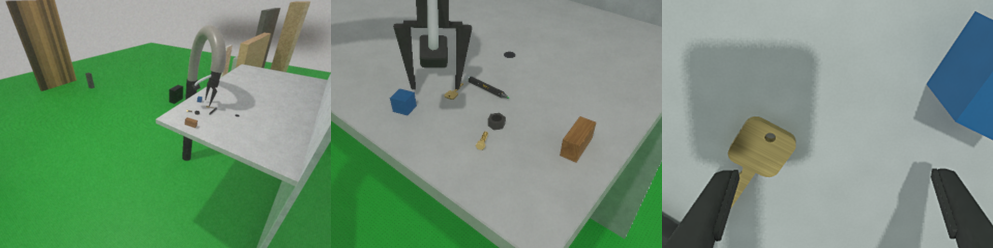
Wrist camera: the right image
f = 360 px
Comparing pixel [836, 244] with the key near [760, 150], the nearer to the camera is the key near [760, 150].
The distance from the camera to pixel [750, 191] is 14.8 cm.
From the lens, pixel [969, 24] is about 11.8 cm away.
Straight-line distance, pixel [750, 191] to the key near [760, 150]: 2.2 cm.
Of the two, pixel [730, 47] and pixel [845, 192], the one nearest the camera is pixel [730, 47].
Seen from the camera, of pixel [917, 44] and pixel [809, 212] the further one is pixel [809, 212].
